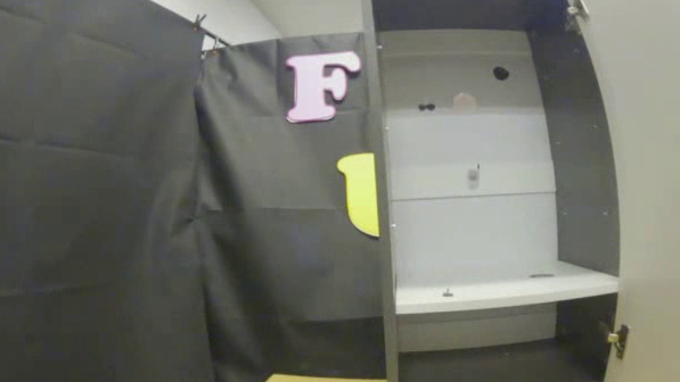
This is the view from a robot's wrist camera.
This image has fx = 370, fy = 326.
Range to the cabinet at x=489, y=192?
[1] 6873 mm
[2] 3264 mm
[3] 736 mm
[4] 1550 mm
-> [3] 736 mm
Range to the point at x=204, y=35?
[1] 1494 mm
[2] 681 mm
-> [1] 1494 mm
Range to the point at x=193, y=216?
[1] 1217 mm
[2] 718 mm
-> [1] 1217 mm
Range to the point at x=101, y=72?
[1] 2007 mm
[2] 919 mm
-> [2] 919 mm
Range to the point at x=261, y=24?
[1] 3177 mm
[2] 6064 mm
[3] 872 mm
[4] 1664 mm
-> [1] 3177 mm
